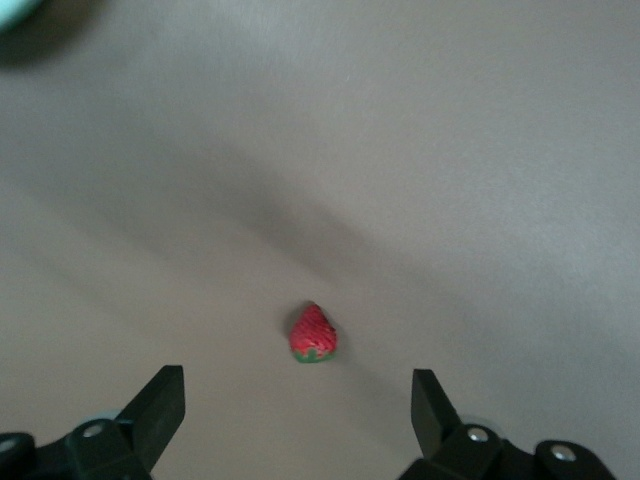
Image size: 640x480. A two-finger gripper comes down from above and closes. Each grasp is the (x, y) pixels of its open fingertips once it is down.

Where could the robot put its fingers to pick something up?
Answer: [[277, 323], [352, 348]]

